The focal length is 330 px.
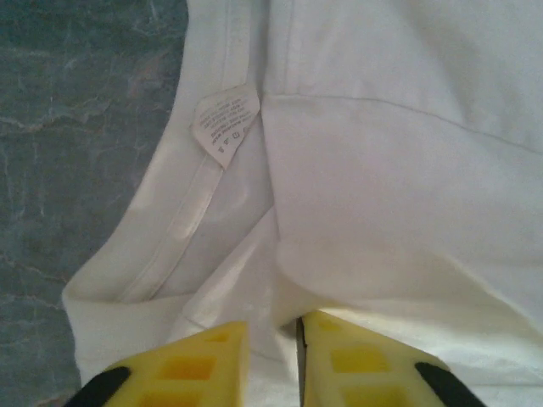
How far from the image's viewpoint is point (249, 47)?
0.479 feet

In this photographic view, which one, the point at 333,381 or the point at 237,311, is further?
the point at 237,311

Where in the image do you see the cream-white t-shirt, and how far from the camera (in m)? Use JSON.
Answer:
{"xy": [399, 170], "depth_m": 0.142}

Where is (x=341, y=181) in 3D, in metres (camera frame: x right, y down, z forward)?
(0.031, -0.009, 0.141)

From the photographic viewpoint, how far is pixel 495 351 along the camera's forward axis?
13.6 cm

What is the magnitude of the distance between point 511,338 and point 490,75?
112 millimetres

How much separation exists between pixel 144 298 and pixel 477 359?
141mm

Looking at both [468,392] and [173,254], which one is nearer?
[468,392]

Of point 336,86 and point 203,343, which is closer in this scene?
point 203,343

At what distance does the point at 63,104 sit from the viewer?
14.2 centimetres

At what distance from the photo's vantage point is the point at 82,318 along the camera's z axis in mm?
129

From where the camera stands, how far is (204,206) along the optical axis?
0.140 meters

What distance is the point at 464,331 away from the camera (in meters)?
0.135

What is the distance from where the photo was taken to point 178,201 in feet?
0.457

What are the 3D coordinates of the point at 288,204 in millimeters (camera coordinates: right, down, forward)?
(9, 0, 139)

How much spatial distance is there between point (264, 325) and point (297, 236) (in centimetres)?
3.8

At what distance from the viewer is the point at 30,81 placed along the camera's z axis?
142 millimetres

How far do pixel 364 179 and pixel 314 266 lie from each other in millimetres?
43
